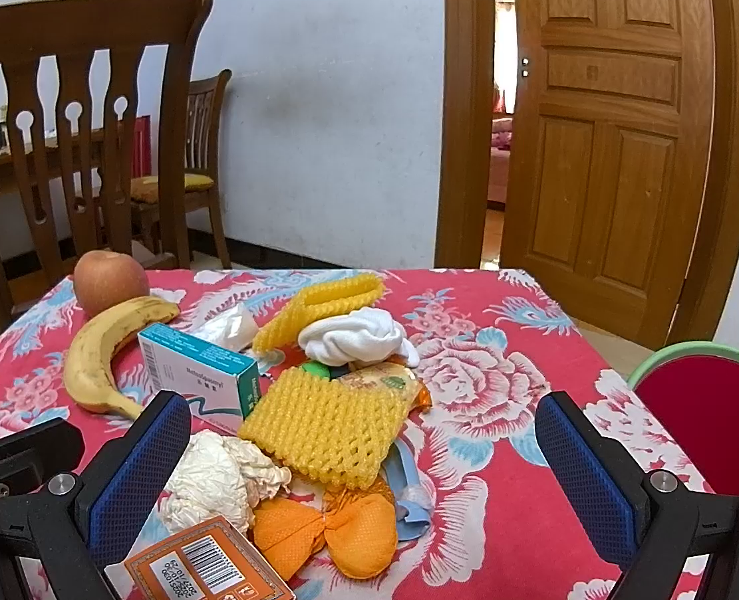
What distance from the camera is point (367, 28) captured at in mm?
1165

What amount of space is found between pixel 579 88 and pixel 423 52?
1.957 ft

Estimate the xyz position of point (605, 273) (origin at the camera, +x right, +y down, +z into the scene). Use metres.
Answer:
(0.877, -0.087, 1.346)

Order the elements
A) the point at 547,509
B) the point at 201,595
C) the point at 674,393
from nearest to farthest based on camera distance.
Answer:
the point at 201,595
the point at 547,509
the point at 674,393

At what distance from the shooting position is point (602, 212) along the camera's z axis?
1288 mm

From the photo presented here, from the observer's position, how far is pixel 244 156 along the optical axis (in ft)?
5.430

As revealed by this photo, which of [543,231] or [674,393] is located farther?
[543,231]

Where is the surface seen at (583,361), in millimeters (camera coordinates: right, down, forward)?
(176, 53, 303)

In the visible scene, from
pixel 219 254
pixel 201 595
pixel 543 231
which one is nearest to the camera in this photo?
pixel 201 595

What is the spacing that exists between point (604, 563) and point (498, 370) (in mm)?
171

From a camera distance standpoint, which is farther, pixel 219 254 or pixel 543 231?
pixel 219 254

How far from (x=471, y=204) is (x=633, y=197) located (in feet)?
1.947

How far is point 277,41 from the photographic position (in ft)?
4.448

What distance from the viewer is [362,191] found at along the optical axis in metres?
1.432

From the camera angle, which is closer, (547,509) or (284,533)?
(284,533)

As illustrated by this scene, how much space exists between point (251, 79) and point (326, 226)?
2.342 ft

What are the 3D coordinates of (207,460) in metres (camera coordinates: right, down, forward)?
(-0.069, 0.070, 0.158)

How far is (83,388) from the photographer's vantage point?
217mm

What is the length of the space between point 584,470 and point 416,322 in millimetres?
285

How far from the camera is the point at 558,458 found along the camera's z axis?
9.0cm

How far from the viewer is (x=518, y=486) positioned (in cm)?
19.7

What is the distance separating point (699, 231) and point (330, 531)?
4.626ft

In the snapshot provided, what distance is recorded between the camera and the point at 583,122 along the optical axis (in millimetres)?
1232
